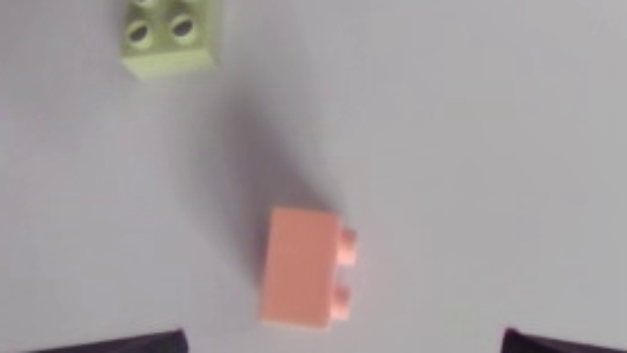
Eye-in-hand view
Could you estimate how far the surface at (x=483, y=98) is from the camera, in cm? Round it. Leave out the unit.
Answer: 17
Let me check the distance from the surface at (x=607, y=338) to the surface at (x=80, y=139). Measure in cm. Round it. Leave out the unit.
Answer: 20
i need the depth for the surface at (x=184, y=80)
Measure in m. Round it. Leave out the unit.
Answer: 0.18
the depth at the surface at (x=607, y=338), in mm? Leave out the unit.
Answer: 152
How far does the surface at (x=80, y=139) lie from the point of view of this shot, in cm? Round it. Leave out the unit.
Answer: 18
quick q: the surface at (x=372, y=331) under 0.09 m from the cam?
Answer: No.
